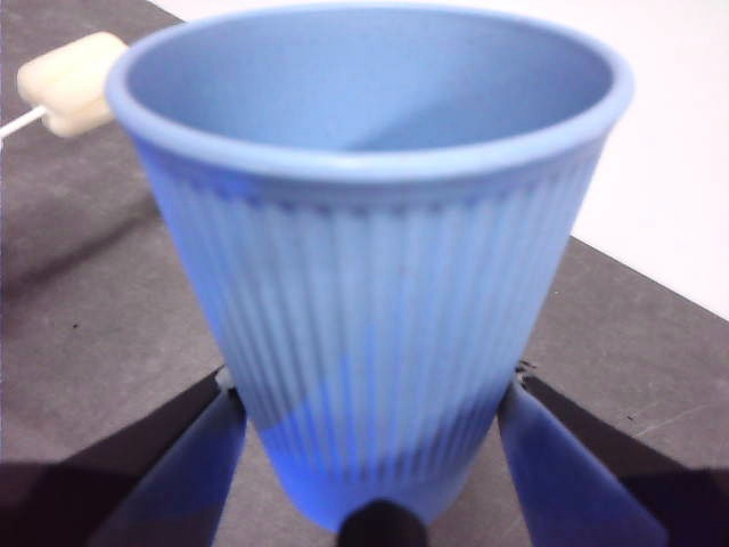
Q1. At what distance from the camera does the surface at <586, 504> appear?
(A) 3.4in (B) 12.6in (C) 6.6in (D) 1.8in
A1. A

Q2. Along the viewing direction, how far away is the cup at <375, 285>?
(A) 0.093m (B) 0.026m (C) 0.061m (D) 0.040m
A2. C

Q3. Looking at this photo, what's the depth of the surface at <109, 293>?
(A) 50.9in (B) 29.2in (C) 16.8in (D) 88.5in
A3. C

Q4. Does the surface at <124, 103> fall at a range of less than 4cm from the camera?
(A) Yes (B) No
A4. B

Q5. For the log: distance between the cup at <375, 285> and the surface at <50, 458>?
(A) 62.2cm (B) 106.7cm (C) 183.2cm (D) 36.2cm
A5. D

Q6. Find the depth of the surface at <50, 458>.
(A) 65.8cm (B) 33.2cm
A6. B

